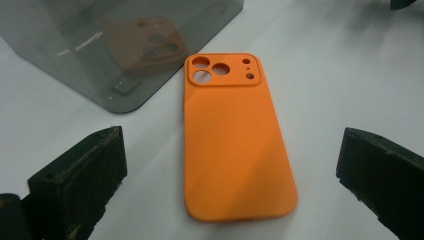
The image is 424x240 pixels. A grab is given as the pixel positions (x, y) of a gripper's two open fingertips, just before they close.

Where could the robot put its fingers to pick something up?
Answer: [[177, 138], [284, 133]]

